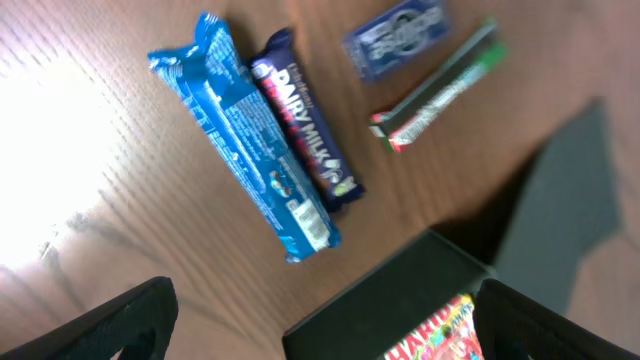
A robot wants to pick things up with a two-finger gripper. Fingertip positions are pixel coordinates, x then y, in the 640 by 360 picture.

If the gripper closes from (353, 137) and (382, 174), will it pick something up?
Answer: No

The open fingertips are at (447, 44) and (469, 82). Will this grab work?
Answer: Yes

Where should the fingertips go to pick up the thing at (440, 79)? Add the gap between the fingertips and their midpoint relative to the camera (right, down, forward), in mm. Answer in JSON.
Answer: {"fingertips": [[424, 56], [449, 107]], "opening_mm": 52, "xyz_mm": [99, -85, 279]}

